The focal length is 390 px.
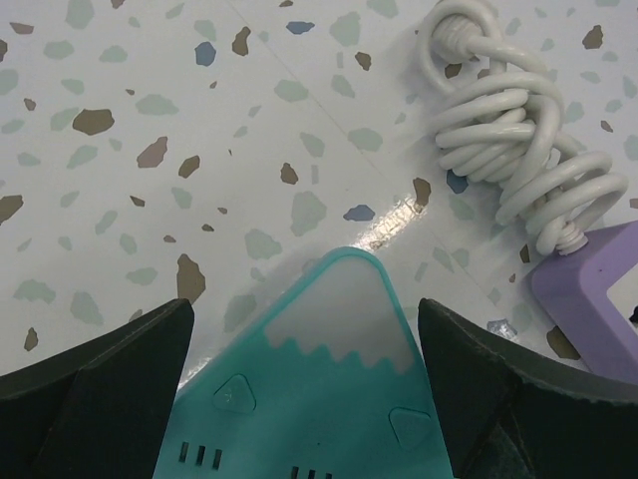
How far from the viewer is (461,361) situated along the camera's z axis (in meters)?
0.10

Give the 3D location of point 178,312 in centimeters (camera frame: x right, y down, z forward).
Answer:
(-5.0, 2.4, 13.2)

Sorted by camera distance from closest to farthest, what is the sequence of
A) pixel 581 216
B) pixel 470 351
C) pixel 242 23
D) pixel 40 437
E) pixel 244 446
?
pixel 40 437, pixel 470 351, pixel 244 446, pixel 581 216, pixel 242 23

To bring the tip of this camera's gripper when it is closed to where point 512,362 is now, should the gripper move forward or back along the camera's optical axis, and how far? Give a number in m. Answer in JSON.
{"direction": "back", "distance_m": 0.064}

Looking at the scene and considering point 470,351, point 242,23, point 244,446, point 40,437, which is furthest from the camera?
point 242,23

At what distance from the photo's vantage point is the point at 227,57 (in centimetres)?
21.8

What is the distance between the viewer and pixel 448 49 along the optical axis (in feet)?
0.62

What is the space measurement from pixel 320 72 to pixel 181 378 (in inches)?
6.94

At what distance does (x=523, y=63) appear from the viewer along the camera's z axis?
0.17m

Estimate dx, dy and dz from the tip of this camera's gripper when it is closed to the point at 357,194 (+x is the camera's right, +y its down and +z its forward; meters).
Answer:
(0.025, -0.050, 0.056)

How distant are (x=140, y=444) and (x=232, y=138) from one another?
151 mm

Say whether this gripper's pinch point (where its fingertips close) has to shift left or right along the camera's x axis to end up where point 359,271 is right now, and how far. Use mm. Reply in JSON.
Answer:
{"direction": "right", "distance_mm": 21}

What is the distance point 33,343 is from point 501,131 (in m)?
0.23

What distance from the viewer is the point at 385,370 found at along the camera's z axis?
14.4 centimetres

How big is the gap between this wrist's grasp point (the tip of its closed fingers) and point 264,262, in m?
0.05

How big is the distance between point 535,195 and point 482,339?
0.09 m

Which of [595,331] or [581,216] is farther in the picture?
[581,216]

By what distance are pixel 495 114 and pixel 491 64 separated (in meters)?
0.03

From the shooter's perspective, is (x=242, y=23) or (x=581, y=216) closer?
(x=581, y=216)

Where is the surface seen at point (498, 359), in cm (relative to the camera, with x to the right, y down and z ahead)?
(3.9, 2.6, 8.6)

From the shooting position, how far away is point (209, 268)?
0.19 meters

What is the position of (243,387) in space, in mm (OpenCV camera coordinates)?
(-30, 53, 142)

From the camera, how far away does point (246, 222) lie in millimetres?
198

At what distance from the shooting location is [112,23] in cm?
21.9

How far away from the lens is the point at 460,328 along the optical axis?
107mm

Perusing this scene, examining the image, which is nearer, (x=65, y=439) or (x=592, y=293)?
(x=65, y=439)

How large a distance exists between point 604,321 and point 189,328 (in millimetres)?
165
